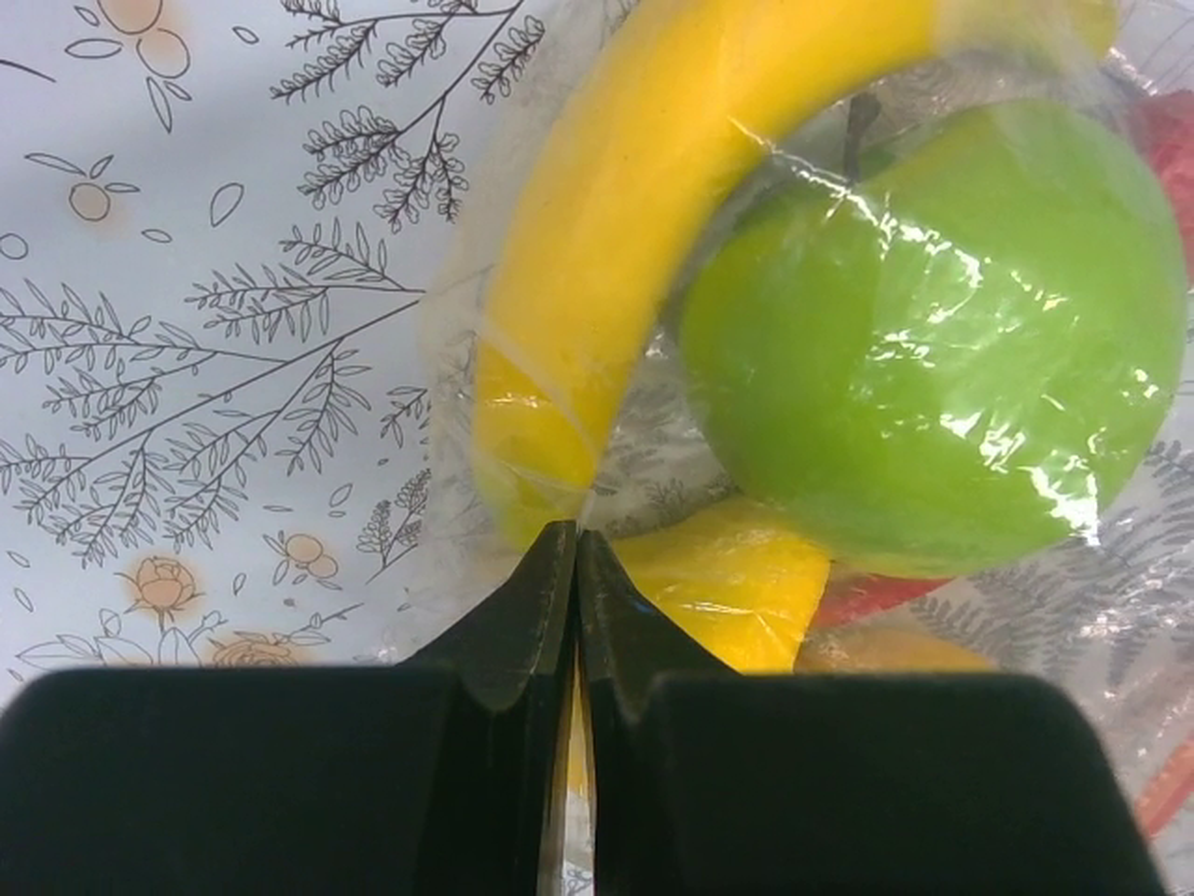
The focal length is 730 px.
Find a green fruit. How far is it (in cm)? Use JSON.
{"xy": [935, 350], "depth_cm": 11.4}
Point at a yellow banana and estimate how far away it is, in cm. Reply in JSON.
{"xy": [698, 83], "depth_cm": 11.7}
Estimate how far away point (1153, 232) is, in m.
0.111
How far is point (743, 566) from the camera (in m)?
0.158
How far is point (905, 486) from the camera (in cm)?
12.4
